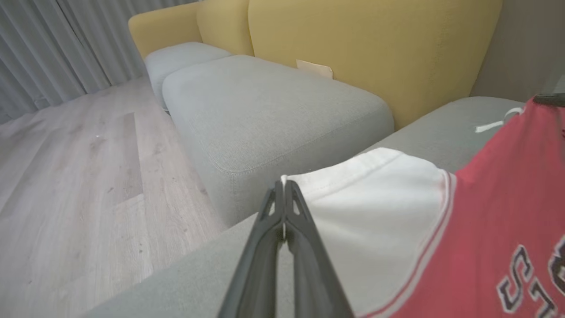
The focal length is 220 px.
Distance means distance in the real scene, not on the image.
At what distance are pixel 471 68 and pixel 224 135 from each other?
2.481ft

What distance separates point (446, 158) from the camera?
345 mm

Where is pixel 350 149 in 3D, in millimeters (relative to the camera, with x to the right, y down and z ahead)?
(180, -50, 569)

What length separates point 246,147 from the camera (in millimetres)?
508

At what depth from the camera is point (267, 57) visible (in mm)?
1238

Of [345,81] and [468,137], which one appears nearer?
[468,137]

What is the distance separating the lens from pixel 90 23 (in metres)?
2.39

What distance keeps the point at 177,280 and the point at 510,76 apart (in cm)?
100.6

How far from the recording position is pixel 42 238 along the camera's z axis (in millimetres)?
845

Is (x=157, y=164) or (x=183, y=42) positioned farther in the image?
(x=183, y=42)

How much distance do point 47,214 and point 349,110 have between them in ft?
4.59

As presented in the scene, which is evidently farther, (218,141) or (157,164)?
(157,164)

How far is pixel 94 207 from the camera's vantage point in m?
0.95

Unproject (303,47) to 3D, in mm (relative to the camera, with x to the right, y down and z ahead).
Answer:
(95, -528, 936)

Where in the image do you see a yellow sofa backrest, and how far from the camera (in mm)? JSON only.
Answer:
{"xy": [374, 44], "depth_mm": 646}

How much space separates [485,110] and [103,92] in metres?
3.48

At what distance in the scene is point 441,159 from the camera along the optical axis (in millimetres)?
345

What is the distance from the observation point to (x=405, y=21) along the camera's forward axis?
54.7cm
